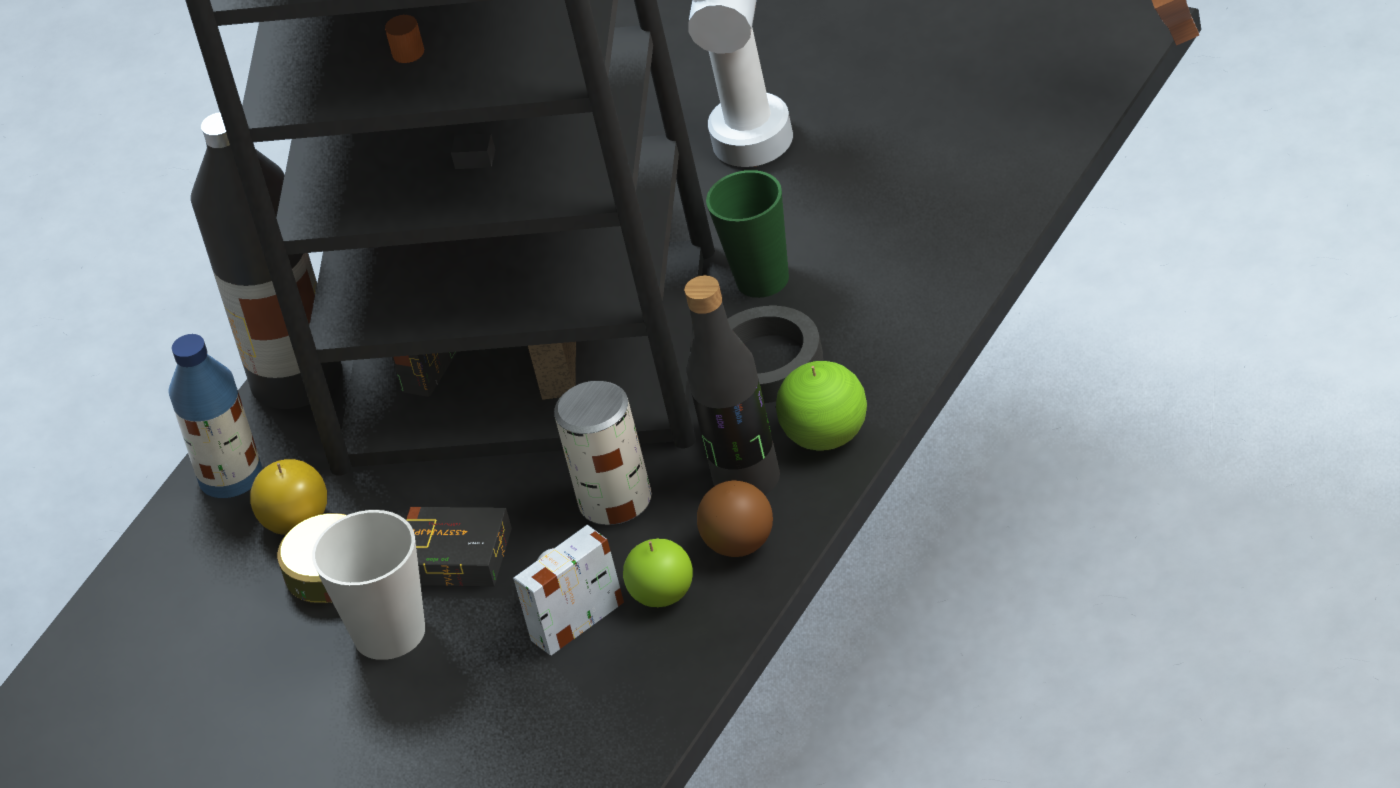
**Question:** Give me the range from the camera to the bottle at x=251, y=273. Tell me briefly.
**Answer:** Its depth is about 4.84 m.

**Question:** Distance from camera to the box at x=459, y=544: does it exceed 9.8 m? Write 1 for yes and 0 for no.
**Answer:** 0

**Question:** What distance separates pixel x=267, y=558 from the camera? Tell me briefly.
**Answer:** 4.82 m or so.

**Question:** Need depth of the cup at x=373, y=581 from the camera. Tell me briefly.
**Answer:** Around 4.61 m.

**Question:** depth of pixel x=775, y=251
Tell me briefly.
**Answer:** I'd estimate 4.92 m.

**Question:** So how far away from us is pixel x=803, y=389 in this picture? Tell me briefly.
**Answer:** Roughly 4.75 m from the viewpoint.

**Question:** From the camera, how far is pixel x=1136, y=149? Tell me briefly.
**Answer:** About 6.08 m from the camera.

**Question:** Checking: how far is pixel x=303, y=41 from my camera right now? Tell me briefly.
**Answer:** About 4.69 m from the camera.

